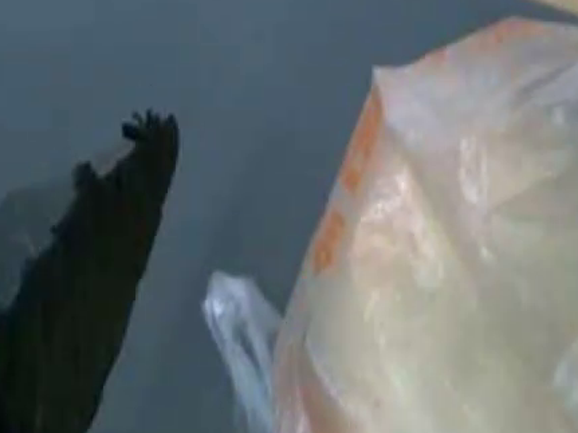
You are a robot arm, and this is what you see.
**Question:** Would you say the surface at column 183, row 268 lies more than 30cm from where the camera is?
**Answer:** no

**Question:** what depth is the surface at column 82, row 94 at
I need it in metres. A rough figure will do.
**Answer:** 0.20m

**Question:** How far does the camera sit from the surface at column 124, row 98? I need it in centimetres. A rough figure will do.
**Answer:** 20cm

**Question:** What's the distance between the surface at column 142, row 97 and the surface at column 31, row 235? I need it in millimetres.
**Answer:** 111mm

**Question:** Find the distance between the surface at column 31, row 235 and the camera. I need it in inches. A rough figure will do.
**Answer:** 4in

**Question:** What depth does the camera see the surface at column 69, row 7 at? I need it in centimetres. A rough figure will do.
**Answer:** 22cm

